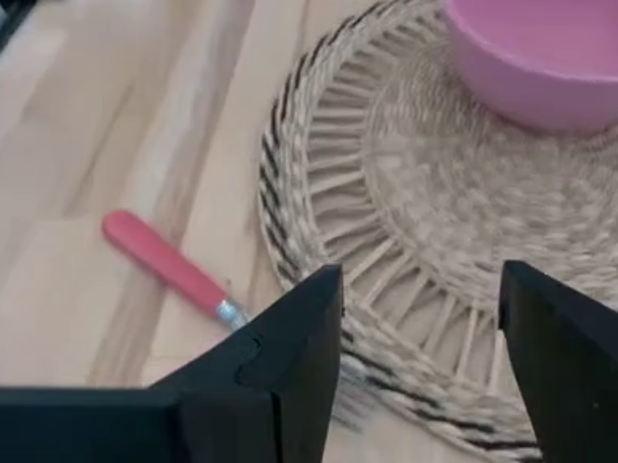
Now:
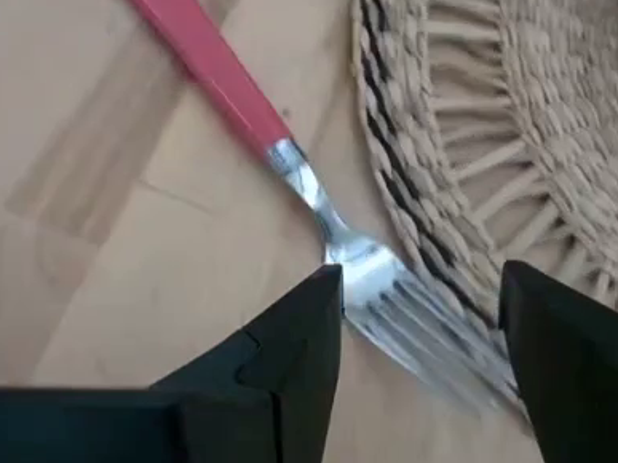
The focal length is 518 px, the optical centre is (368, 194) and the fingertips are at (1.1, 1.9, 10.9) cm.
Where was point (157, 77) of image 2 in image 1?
[149, 291]
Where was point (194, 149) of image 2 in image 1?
[178, 326]
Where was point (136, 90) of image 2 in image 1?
[139, 302]
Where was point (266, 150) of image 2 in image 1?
[216, 311]
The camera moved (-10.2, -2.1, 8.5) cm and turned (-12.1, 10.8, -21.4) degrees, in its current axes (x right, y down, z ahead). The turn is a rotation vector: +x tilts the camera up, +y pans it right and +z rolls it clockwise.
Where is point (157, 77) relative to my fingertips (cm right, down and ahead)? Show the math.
Match in image 1: (149, 291)
Lens distortion: small
With the camera's turn undone = (149, 291) rotated by (12.1, -10.8, 21.4) degrees = (22, 72)
Shift in x = 22 − 157 = -135 px
Pixels from centre = 22 − 368 = -346 px
Depth = (focal length × move right − pixels from centre × move ahead) ÷ shift = (518 × (-10.2) − (-346) × 8.5) ÷ (-135) = (-5283.6 − (-2941)) ÷ (-135) = -2342.6 ÷ (-135) = 17.4 cm
Right of the camera = (x − centre x) × depth ÷ focal length = (157 − 368) × 17.4 ÷ 518 = -7.1 cm
Down from the camera = (y − centre y) × depth ÷ focal length = (77 − 194) × 17.4 ÷ 518 = -3.9 cm
From the fingertips = (right, down, depth) − fingertips = (-7.1, -3.9, 17.4) − (1.1, 1.9, 10.9) = (-8.2, -5.8, 6.5) cm
Between the fingers? no
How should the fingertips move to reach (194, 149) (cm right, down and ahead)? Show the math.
Match in image 1: (178, 326)
Lens distortion: small
With the camera's turn undone = (178, 326) rotated by (12.1, -10.8, 21.4) degrees = (45, 120)
Shift in x = 45 − 194 = -149 px
Pixels from centre = 45 − 368 = -323 px
Depth = (focal length × move right − pixels from centre × move ahead) ÷ shift = (518 × (-10.2) − (-323) × 8.5) ÷ (-149) = (-5283.6 − (-2745.5)) ÷ (-149) = -2538.1 ÷ (-149) = 17.0 cm
Right of the camera = (x − centre x) × depth ÷ focal length = (194 − 368) × 17.0 ÷ 518 = -5.7 cm
Down from the camera = (y − centre y) × depth ÷ focal length = (149 − 194) × 17.0 ÷ 518 = -1.5 cm
From the fingertips = (right, down, depth) − fingertips = (-5.7, -1.5, 17.0) − (1.1, 1.9, 10.9) = (-6.8, -3.4, 6.1) cm
Between the fingers? no
